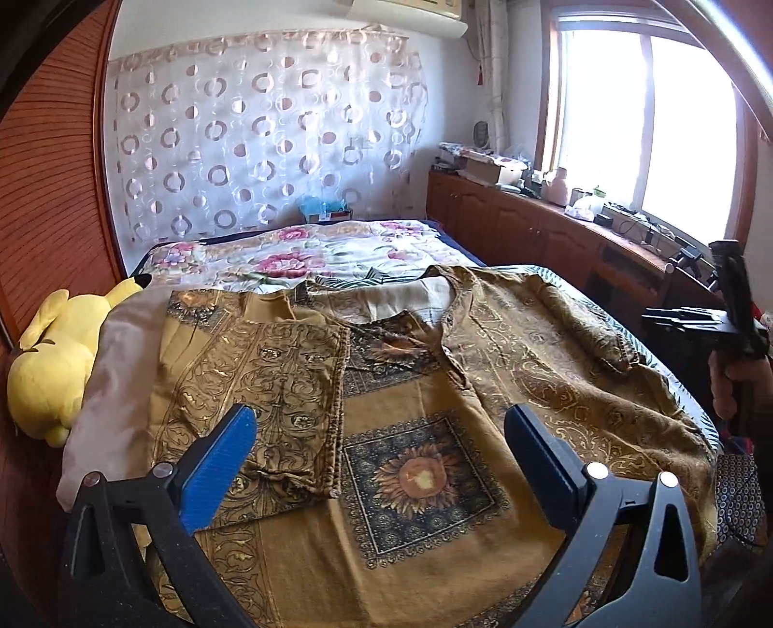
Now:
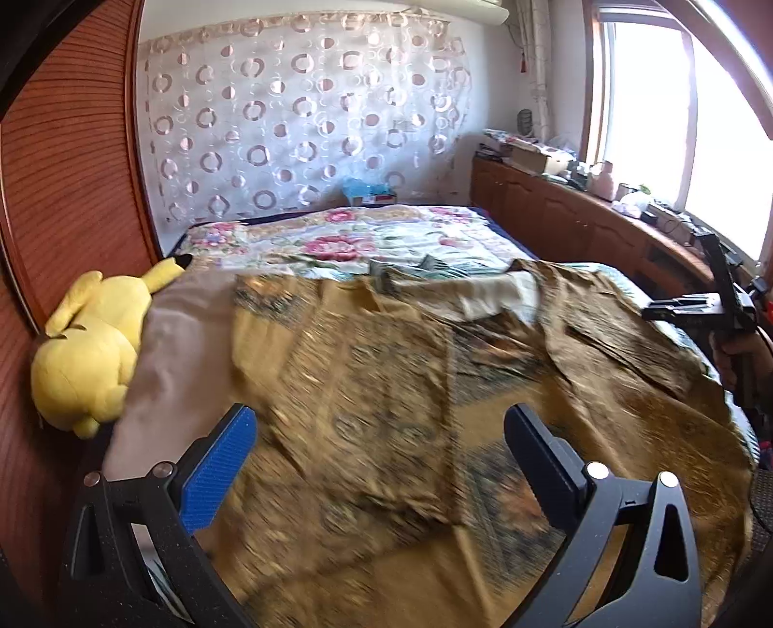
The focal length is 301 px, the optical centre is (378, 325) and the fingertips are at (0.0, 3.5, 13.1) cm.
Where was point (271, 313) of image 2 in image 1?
[195, 321]
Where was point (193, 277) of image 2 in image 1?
[141, 293]
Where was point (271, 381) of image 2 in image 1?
[186, 373]
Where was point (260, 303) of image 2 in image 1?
[187, 313]
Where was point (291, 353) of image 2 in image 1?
[206, 353]
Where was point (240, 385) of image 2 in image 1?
[162, 377]
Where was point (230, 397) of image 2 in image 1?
[154, 386]
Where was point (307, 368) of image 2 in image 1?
[218, 365]
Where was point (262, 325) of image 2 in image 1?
[186, 331]
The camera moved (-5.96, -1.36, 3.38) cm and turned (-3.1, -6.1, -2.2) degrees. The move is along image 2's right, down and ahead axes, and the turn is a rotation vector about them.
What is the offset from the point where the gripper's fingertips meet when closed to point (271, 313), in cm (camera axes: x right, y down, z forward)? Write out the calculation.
In image 1: (195, 321)
Lens distortion: too large to triangulate
Depth ≈ 22.7 cm
Right of the camera ≈ -8.5 cm
Down from the camera ≈ -0.9 cm
From the fingertips = (right, down, depth) - fingertips = (-8.5, -0.9, 22.7) - (0.0, 3.5, 13.1) = (-8.5, -4.4, 9.6) cm
Is that point where the fingertips would close? no
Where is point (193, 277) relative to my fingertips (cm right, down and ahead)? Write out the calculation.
In image 1: (141, 293)
Lens distortion: too large to triangulate
Depth ≈ 26.1 cm
Right of the camera ≈ -18.8 cm
Down from the camera ≈ -4.9 cm
From the fingertips = (right, down, depth) - fingertips = (-18.8, -4.9, 26.1) - (0.0, 3.5, 13.1) = (-18.8, -8.4, 13.0) cm
Is that point where the fingertips would close? no
